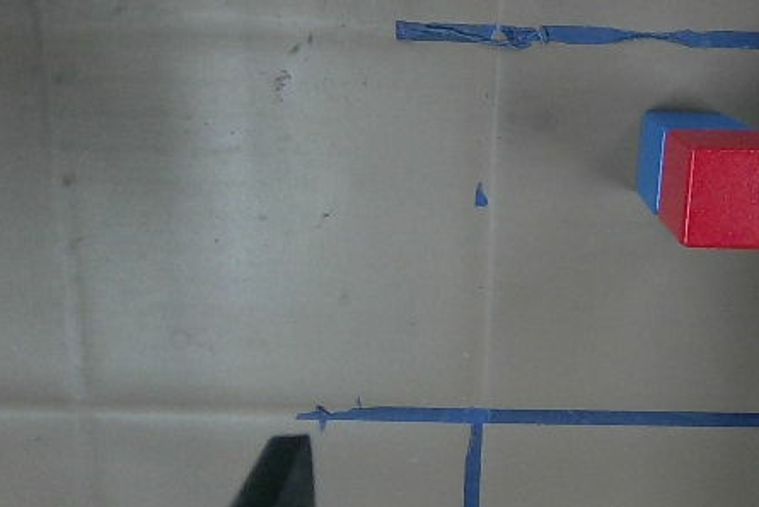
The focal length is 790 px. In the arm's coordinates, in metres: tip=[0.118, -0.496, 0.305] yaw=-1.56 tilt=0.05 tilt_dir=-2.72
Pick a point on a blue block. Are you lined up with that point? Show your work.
Blue block: at (660, 122)
Spot straight below the gripper: (501, 178)
Offset right in the picture ≈ 0.086 m
Offset up in the picture ≈ 0.034 m
Picture right, in the arm's axes = (cos(yaw), sin(yaw)) = (cos(-1.56), sin(-1.56)) = (0.011, -1.000)
Picture up, in the arm's axes = (-sin(yaw), cos(yaw)) = (1.000, 0.011)
Move = offset right · picture right + offset up · picture up = 0.086 · (0.011, -1.000) + 0.034 · (1.000, 0.011) = (0.035, -0.086) m
New position = tip + move = (0.118, -0.496) + (0.035, -0.086) = (0.153, -0.582) m
Length of the move = √(0.035² + (-0.086)²) = 0.093 m
Lined up (within 0.02 m)? 0.093 ≥ 0.02, so no
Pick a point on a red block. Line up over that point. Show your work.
Red block: at (724, 176)
Spot straight below the gripper: (501, 178)
Offset right in the picture ≈ 0.099 m
Offset up in the picture ≈ 0.016 m
Picture right, in the arm's axes = (cos(yaw), sin(yaw)) = (cos(-1.56), sin(-1.56)) = (0.011, -1.000)
Picture up, in the arm's axes = (-sin(yaw), cos(yaw)) = (1.000, 0.011)
Move = offset right · picture right + offset up · picture up = 0.099 · (0.011, -1.000) + 0.016 · (1.000, 0.011) = (0.017, -0.099) m
New position = tip + move = (0.118, -0.496) + (0.017, -0.099) = (0.135, -0.595) m
Length of the move = √(0.017² + (-0.099)²) = 0.100 m
Lined up to begin with (within 0.02 m)? 0.100 ≥ 0.02, so no
